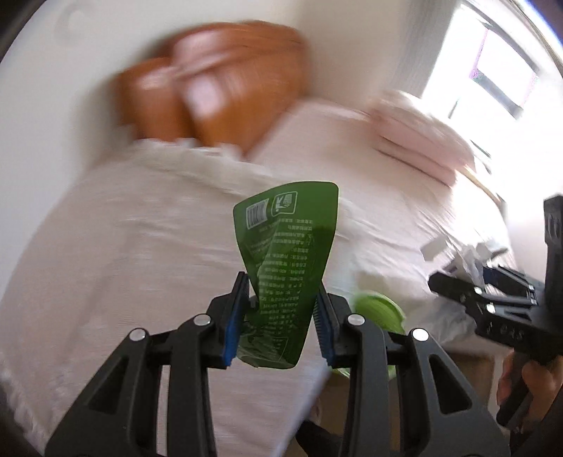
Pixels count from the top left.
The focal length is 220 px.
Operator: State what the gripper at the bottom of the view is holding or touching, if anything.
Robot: It is holding a crumpled, shiny dark green wrapper between its black fingers.
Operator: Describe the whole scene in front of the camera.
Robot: A black gripper holds up a shiny green wrapper beside a bed with a pale cover and a brown, glossy headboard or cushion at the far end. Folded pinkish cloth lies near a bright window, and a second black gripper on the right has something clear and crinkled at its tips. A round green object is visible lower down, behind the gripper.
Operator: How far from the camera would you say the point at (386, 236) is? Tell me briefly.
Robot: The distance between the lens and the point at (386, 236) is 29.6 inches.
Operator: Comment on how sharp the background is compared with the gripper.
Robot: The background is blurry; the gripper is sharper.
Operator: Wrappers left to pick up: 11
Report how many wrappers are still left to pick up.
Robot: 11 wrappers
